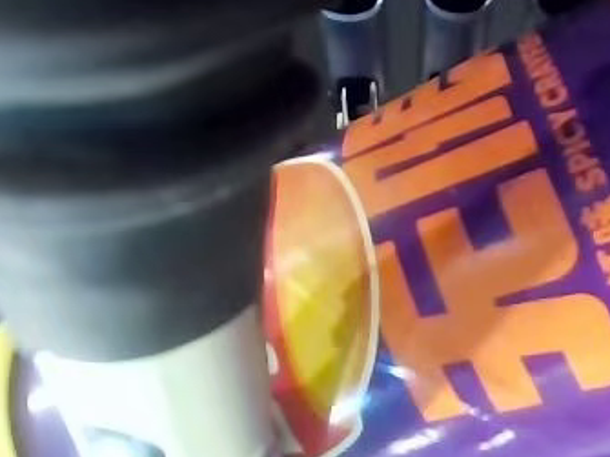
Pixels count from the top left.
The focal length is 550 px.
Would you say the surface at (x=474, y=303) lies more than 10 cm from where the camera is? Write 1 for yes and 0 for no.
0
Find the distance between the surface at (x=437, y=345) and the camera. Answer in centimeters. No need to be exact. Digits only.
8
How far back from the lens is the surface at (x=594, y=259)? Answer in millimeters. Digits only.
75
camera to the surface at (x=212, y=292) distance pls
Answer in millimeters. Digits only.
63
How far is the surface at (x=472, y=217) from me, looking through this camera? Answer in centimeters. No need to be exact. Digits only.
8
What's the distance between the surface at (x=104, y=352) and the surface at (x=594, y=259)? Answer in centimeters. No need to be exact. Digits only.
7
